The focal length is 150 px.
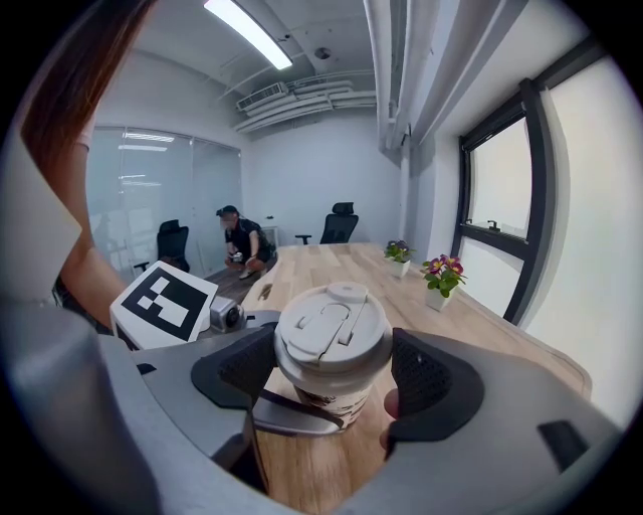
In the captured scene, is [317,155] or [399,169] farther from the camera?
[317,155]

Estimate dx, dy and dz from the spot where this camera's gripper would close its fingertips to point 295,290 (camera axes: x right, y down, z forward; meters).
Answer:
(-0.104, 0.064, 0.401)

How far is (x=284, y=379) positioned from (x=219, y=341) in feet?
0.788

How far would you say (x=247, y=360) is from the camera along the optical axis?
4.8 centimetres

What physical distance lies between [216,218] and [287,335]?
10.605ft

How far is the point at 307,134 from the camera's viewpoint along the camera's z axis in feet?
7.821

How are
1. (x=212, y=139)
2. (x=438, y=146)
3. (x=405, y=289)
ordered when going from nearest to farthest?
(x=405, y=289), (x=438, y=146), (x=212, y=139)

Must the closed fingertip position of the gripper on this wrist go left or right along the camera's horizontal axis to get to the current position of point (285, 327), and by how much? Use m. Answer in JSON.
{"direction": "left", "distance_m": 0.025}

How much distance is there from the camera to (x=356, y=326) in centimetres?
10.6

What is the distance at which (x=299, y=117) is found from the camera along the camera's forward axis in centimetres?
231.4

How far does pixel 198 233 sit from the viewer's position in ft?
6.951

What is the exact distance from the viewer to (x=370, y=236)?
2.614 meters

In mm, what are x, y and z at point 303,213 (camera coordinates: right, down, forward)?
(-463, -817, 2830)

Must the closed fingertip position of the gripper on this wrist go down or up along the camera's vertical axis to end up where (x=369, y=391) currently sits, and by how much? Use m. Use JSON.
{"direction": "down", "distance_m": 0.161}

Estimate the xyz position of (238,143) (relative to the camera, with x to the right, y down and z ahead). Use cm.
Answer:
(-191.3, -241.6, 252.0)

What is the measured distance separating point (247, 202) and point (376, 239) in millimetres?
2877

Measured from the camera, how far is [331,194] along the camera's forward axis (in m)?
2.598

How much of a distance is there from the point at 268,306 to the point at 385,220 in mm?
2472

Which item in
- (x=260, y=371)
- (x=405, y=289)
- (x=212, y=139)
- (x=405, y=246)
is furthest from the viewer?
(x=212, y=139)

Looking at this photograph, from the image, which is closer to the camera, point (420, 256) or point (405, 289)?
point (405, 289)

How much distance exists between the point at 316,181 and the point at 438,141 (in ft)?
6.618

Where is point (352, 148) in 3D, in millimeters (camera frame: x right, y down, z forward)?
(414, -1856, 2272)

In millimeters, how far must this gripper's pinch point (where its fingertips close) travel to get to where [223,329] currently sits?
93

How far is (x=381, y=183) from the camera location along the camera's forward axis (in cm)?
231.9

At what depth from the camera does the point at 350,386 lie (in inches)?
3.38

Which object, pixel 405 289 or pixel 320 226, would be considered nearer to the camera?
pixel 405 289

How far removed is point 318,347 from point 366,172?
2.762m
